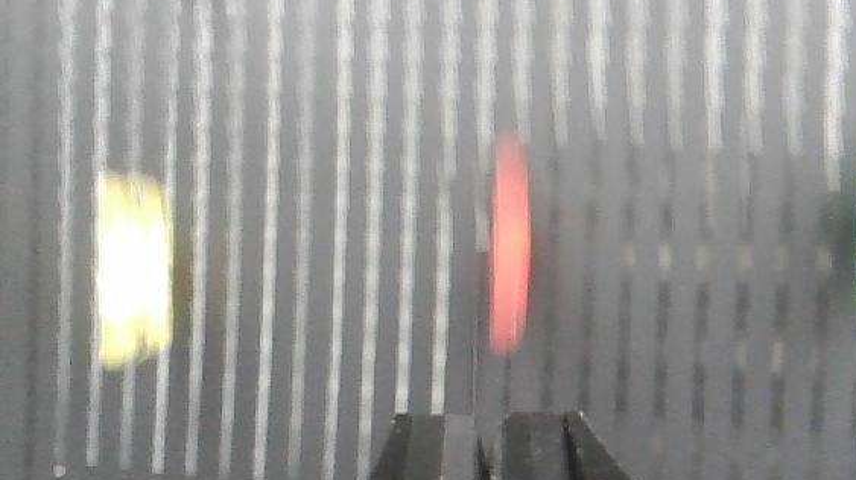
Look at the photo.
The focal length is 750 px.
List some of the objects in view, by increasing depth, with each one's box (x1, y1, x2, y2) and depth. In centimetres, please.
red object: [490, 134, 531, 355]; 31.9 cm
yellow object: [96, 172, 173, 369]; 34.0 cm

